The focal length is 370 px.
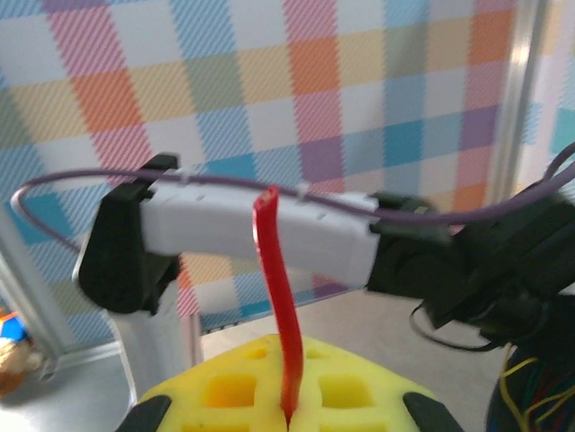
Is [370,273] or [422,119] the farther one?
[422,119]

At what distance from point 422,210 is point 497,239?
0.056 metres

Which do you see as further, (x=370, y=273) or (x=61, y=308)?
(x=61, y=308)

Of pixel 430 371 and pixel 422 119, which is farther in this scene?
pixel 422 119

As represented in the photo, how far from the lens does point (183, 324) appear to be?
78.8 centimetres

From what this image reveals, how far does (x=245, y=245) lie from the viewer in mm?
286

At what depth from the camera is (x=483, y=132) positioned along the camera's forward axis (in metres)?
0.796

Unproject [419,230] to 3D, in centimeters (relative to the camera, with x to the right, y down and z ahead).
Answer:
(9.6, 1.0, 27.2)

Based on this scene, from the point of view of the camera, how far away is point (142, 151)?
24.84 inches

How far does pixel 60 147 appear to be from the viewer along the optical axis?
59.5 centimetres

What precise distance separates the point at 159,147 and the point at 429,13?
530mm

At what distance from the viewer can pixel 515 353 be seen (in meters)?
0.358

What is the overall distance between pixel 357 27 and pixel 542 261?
51.5 cm

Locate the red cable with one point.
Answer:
[276, 298]

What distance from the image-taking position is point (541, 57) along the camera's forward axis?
706mm

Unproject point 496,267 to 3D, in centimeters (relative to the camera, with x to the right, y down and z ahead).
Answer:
(15.2, 3.7, 27.2)

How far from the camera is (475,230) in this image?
0.299 m

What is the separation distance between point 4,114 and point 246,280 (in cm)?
52.1
